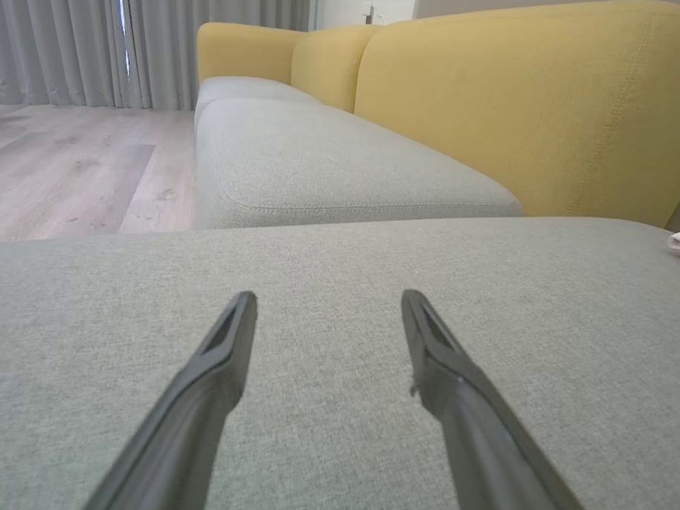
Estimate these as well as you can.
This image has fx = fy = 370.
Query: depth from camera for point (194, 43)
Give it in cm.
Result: about 300.8 cm
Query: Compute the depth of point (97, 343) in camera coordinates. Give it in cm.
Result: about 17.3 cm
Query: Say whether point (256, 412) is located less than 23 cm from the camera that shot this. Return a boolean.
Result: true
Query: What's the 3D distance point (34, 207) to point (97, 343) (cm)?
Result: about 136.0 cm
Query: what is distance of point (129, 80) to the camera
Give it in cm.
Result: about 295.7 cm
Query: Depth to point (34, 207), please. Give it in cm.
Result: about 116.8 cm
